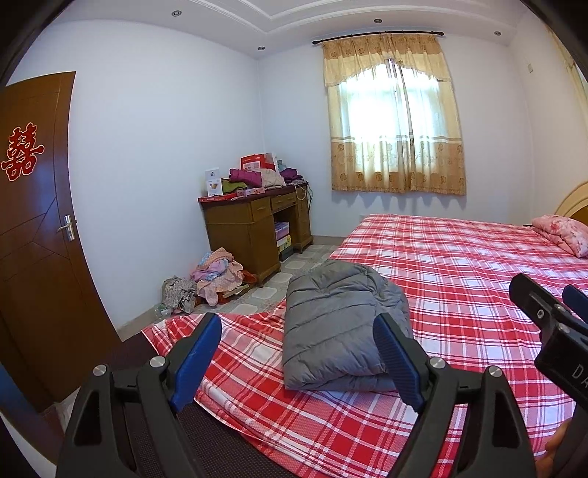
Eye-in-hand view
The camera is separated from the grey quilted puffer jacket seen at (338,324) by 15 in.
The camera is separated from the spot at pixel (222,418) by 11 in.
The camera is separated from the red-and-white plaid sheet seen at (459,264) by 26 in.
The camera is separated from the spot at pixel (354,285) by 20 in.
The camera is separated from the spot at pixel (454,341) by 14 in.
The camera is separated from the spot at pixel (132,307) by 54 in.
